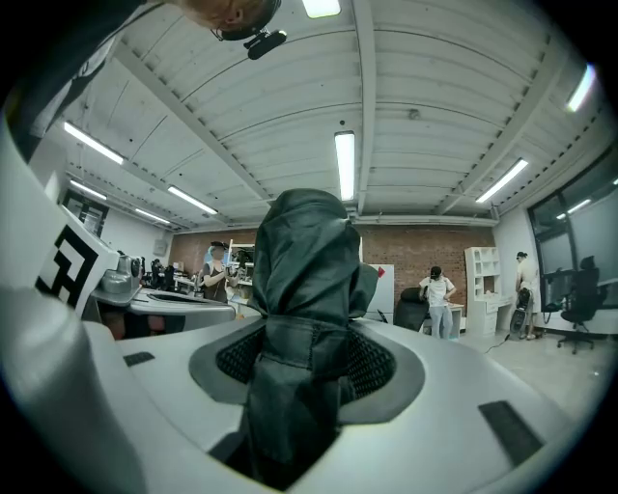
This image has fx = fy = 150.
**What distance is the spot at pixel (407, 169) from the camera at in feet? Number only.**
6.2

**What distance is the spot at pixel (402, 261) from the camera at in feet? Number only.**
9.4

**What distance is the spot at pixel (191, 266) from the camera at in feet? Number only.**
14.5

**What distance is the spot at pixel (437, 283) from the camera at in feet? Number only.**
6.4

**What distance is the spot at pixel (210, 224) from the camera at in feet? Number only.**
14.7

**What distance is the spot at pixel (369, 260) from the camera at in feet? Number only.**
10.1

